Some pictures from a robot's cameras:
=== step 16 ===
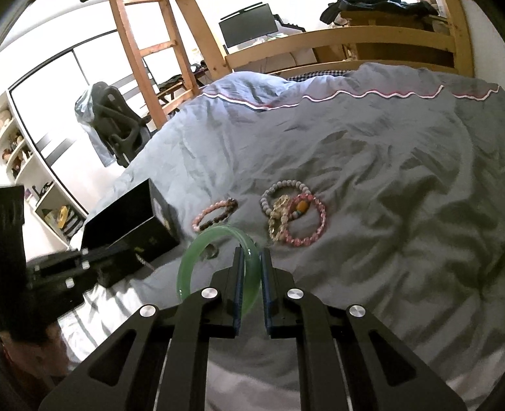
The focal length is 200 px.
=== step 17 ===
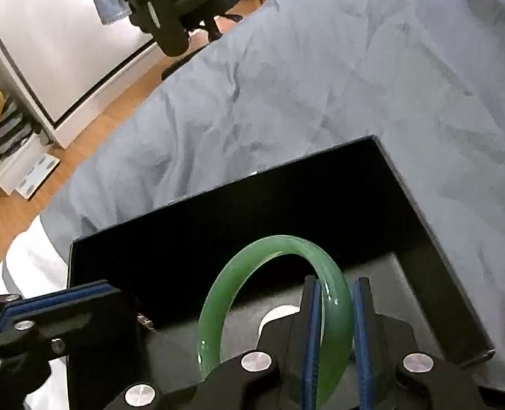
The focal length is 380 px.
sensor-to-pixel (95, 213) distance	24.9 centimeters
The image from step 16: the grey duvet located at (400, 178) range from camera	17.9 centimeters
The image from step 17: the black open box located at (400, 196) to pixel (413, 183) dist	7.6 centimeters
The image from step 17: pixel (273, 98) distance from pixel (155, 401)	24.2 centimeters
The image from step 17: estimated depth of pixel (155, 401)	7.2 centimeters
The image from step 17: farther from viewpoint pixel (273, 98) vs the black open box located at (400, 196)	pixel (273, 98)
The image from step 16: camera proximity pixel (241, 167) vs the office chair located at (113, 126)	pixel (241, 167)
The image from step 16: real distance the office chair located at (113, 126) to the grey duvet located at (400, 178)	165.4 centimeters
